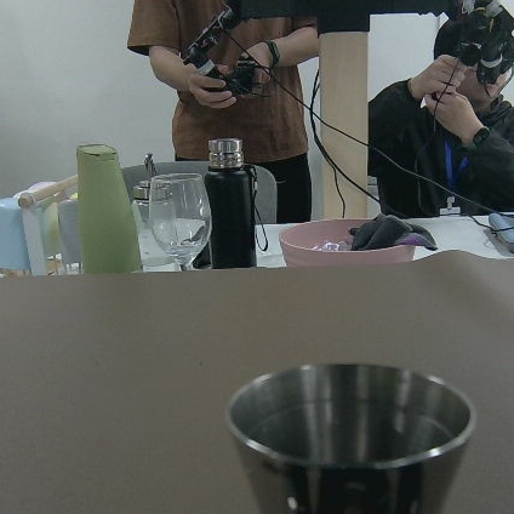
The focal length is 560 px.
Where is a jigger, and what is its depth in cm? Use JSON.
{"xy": [350, 447], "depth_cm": 19.8}
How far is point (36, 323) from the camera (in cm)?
49.8
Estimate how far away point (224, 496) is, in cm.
27.7
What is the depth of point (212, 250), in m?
0.849
